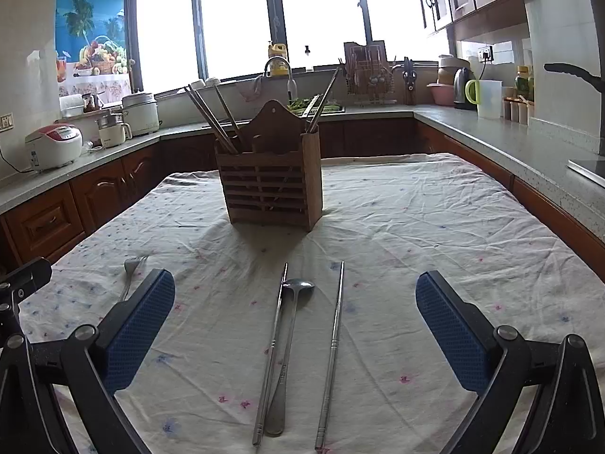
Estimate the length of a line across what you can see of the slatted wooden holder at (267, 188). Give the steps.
Real size ~ 15.6 cm
Edges: (224, 193), (321, 179)
Size in pixels = sqrt((321 - 224)**2 + (193 - 179)**2) = 98 px
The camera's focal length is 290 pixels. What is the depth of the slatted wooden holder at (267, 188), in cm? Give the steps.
Distance = focal length * real size / size in pixels = 290 * 15.6 / 98 = 46.2 cm
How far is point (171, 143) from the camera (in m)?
1.596
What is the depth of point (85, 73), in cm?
164.0
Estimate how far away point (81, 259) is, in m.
0.375
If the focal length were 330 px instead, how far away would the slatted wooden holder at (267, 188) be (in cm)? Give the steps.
Distance = focal length * real size / size in pixels = 330 * 15.6 / 98 = 52.5 cm
